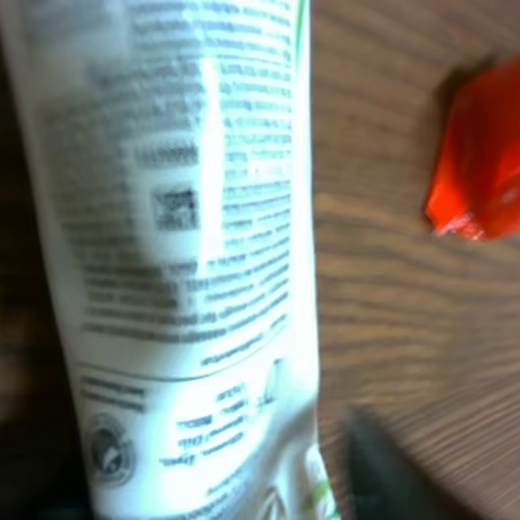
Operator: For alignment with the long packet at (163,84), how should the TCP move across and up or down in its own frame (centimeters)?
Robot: 0.9 centimeters left, 6.6 centimeters up.
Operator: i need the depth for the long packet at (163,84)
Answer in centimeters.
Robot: 5.9 centimeters.
